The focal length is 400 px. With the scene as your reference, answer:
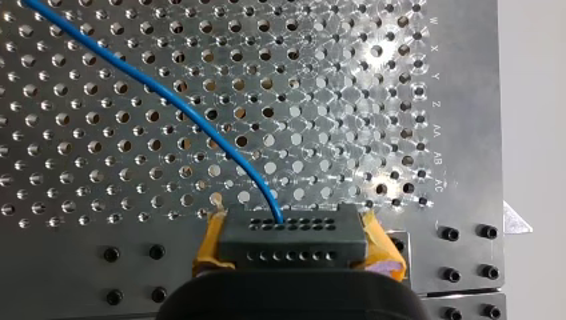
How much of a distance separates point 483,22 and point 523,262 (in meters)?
0.189

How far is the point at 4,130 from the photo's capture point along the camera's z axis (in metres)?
0.273

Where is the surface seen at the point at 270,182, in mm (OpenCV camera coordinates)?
(-10, 8, 287)

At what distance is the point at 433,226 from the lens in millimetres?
297

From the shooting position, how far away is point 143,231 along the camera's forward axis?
0.282m

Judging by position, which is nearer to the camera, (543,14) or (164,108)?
(164,108)

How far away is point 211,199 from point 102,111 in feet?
0.315

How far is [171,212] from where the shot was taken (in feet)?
0.931

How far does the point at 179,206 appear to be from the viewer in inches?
11.12

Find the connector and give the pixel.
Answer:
(291, 242)

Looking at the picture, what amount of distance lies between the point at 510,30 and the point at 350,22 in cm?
12.6

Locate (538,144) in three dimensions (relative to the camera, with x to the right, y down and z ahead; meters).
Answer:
(0.200, -0.021, 0.318)

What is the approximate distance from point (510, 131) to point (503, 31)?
0.250ft

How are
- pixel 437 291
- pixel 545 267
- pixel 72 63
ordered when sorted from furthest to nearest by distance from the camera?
pixel 545 267, pixel 437 291, pixel 72 63

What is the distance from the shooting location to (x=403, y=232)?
29.2 cm

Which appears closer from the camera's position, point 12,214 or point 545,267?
point 12,214

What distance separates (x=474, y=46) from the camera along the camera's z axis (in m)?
0.295

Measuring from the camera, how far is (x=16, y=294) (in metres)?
0.277
